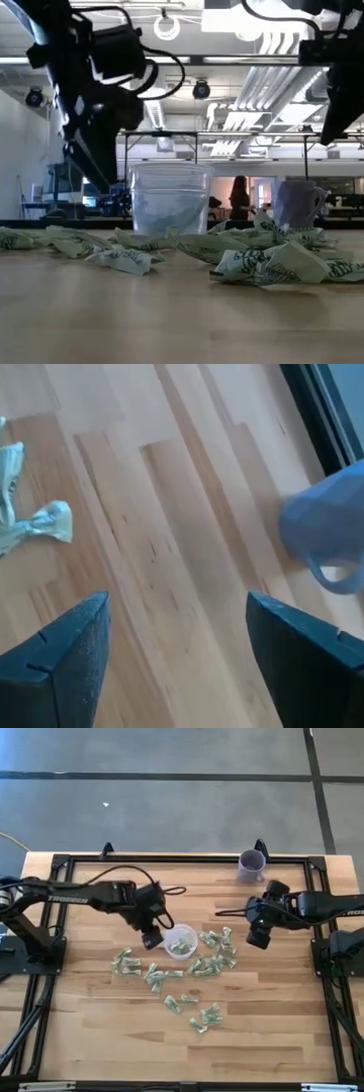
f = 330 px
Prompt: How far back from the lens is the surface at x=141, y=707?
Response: 9.3 inches

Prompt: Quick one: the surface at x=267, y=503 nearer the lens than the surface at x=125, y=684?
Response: no

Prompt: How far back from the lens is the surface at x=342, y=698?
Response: 2.6 inches

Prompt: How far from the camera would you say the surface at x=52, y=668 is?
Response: 2.3 inches

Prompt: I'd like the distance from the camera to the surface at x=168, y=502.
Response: 10.6 inches

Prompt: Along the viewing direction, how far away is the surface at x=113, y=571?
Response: 9.5 inches

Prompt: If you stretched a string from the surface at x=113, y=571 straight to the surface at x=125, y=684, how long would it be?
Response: 3.2 inches

